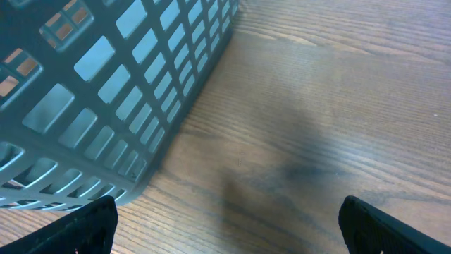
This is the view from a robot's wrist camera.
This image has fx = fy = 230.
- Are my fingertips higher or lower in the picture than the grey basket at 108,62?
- In the picture, the fingertips appear lower than the grey basket at 108,62.
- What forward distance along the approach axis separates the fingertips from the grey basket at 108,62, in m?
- Roughly 0.068 m ahead of the tips.
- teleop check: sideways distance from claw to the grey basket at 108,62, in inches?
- My estimate is 2.8 in left.
